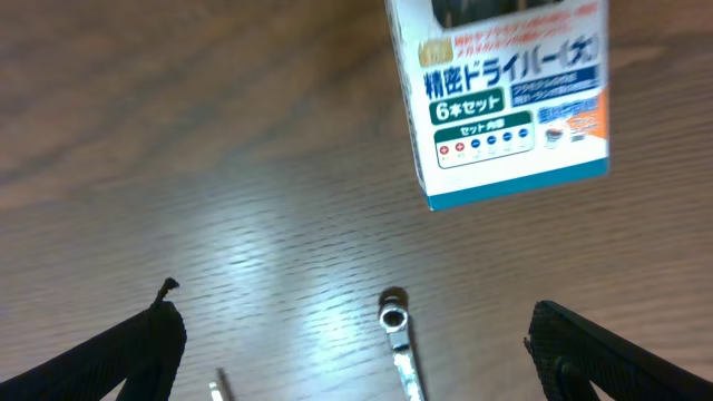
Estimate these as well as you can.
Lining my fingers up with the small wrench at x=392, y=313 takes a sideways move of 2.1 centimetres to the right.
Looking down the gripper's axis, the fingertips are behind the small wrench at x=392, y=313 by 8.2 centimetres.
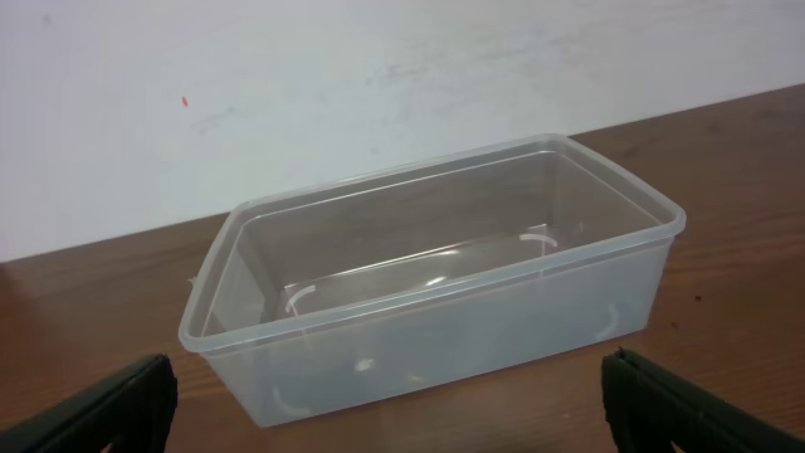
Lining my fingers up with the container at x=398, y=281 takes a sideways move of 0.7 centimetres to the left.
Looking down the gripper's axis, the fingertips are behind the container by 26.8 centimetres.
